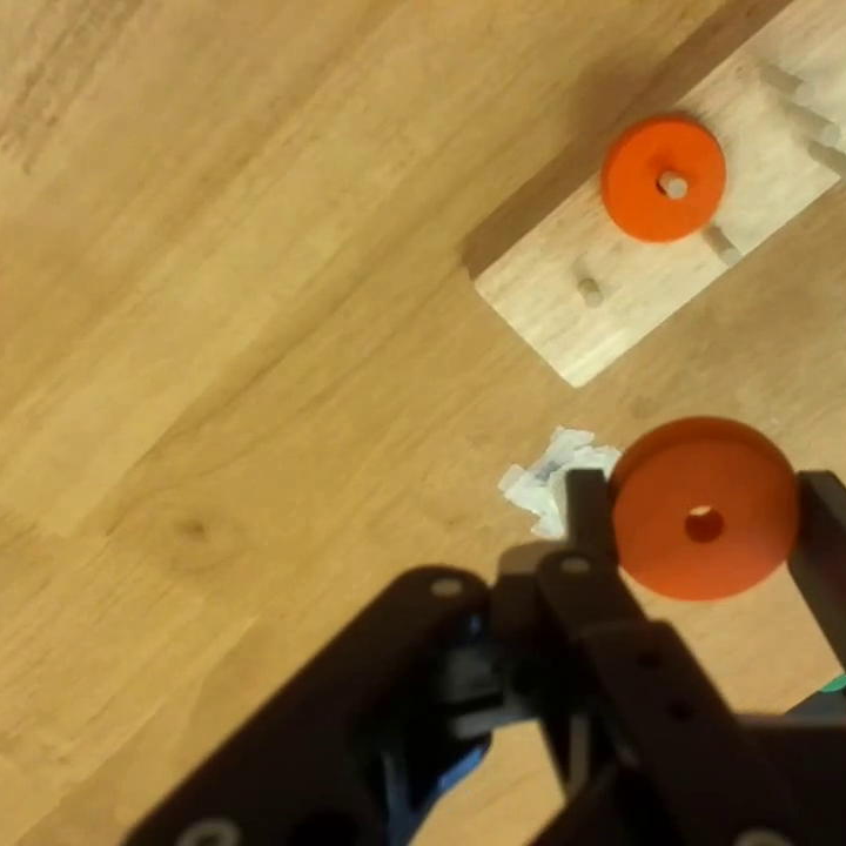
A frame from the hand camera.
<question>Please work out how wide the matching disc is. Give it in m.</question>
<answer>About 0.037 m</answer>
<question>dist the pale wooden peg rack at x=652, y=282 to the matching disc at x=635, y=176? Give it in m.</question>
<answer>About 0.040 m</answer>
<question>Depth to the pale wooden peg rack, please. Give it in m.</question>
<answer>About 0.280 m</answer>
